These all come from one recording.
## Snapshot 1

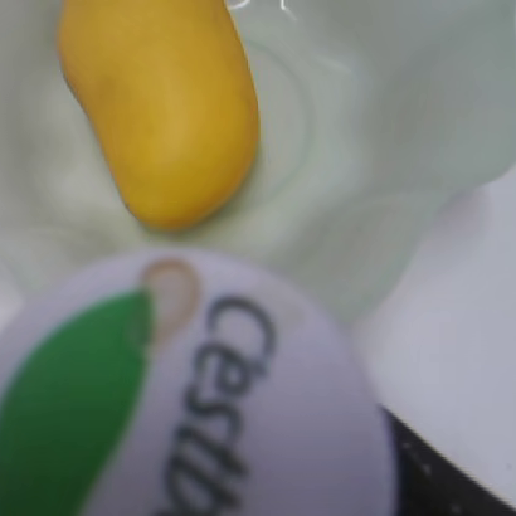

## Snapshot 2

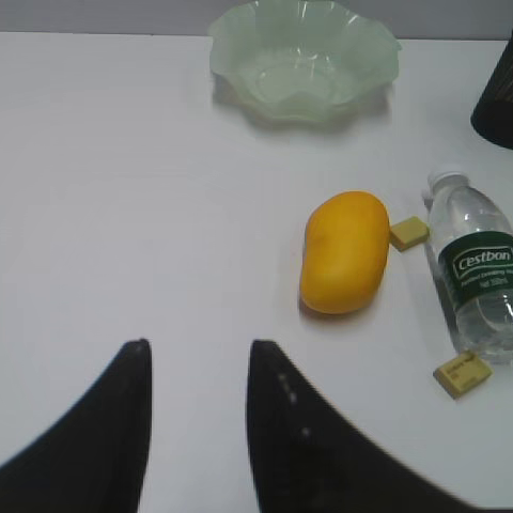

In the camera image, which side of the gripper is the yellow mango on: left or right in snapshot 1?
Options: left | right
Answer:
left
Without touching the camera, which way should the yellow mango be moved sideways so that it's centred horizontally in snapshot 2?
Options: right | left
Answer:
left
